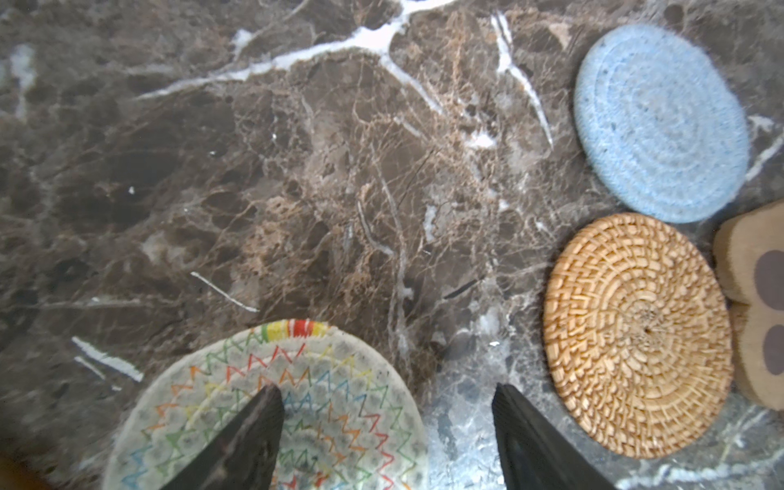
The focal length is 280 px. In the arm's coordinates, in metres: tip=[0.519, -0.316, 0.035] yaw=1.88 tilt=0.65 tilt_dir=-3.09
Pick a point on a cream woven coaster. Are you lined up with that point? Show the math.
Cream woven coaster: at (339, 373)
Going straight down, the gripper lands at: (380, 392)
Error right in the image: about -0.015 m
Error up in the image: about 0.008 m
Image right, in the arm's axes = (cos(yaw), sin(yaw)) = (cos(1.88), sin(1.88)) = (-0.304, 0.953)
Image up, in the arm's axes = (-sin(yaw), cos(yaw)) = (-0.953, -0.304)
Move = error right * image right + error up * image up = -0.015 * (-0.304, 0.953) + 0.008 * (-0.953, -0.304) = (-0.003, -0.017) m
Goal = tip + move = (0.519, -0.316) + (-0.003, -0.017) = (0.516, -0.333) m
Length of the move = sqrt((-0.003)^2 + (-0.017)^2) = 0.017 m
Lined up (within 0.02 m)? 0.017 < 0.02, so yes
